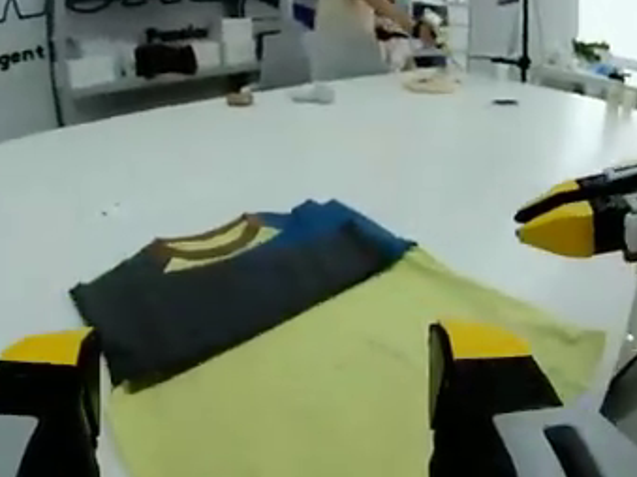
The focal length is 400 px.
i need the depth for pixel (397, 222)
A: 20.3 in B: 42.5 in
A: 20.3 in
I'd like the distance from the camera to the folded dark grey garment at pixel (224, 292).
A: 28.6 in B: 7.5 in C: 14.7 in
C: 14.7 in
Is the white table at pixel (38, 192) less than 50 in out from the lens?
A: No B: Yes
B: Yes
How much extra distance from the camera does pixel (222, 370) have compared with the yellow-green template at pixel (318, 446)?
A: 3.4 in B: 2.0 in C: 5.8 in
B: 2.0 in
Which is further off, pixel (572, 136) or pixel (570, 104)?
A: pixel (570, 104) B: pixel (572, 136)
A: pixel (570, 104)
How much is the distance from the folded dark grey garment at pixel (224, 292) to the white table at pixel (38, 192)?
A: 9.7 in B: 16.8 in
B: 16.8 in
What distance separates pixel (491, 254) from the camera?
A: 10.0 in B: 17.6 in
B: 17.6 in
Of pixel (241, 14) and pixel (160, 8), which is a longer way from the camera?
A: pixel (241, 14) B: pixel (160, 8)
A: pixel (241, 14)
